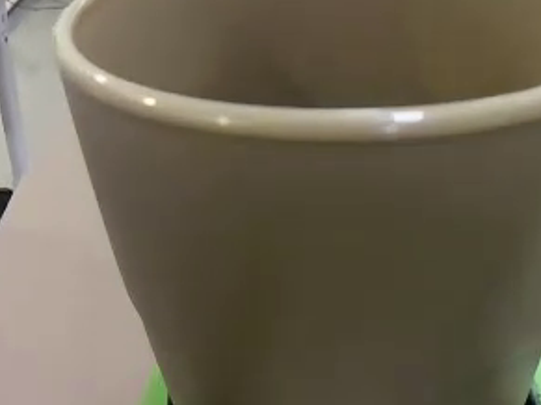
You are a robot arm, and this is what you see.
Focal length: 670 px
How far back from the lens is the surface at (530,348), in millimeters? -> 83
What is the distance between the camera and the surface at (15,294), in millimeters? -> 285
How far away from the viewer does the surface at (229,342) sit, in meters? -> 0.076
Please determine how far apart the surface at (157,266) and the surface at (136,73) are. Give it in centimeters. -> 3.9
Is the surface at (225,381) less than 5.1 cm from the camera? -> No.
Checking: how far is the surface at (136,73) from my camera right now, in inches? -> 4.0
